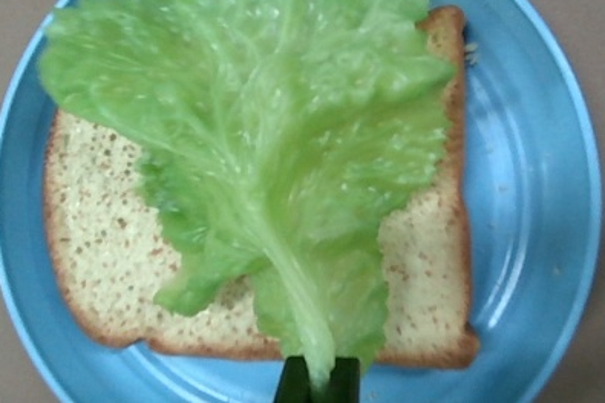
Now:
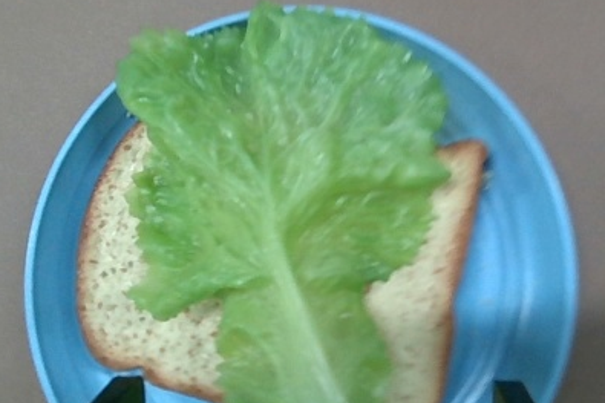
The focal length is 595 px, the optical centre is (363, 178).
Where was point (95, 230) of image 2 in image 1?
[58, 205]
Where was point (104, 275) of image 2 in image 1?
[80, 250]
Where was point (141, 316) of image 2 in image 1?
[129, 285]
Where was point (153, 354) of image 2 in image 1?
[152, 322]
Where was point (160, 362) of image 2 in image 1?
[160, 329]
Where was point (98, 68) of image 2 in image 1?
[23, 32]
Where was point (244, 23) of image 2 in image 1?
out of view
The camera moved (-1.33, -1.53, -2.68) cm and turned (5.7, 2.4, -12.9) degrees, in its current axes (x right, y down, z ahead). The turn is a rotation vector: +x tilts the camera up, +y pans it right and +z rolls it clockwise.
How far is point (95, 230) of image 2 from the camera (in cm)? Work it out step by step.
In image 1: (58, 205)
Lens distortion: small
Corrected for the turn = (58, 205) rotated by (-5.7, -2.4, 12.9) degrees = (20, 192)
Shift in x = 20 - 95 = -75 px
Pixels from centre = 20 - 363 = -343 px
Depth = (focal length * move right - pixels from centre * move ahead) / shift = (595 * (-1.33) - (-343) * (-2.68)) / (-75) = (-791.35 - 919.24) / (-75) = -1710.59 / (-75) = 22.8 cm
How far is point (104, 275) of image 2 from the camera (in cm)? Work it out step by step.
In image 1: (80, 250)
Lens distortion: small
Corrected for the turn = (80, 250) rotated by (-5.7, -2.4, 12.9) degrees = (29, 242)
Shift in x = 29 - 104 = -75 px
Pixels from centre = 29 - 363 = -334 px
Depth = (focal length * move right - pixels from centre * move ahead) / shift = (595 * (-1.33) - (-334) * (-2.68)) / (-75) = (-791.35 - 895.12) / (-75) = -1686.47 / (-75) = 22.5 cm
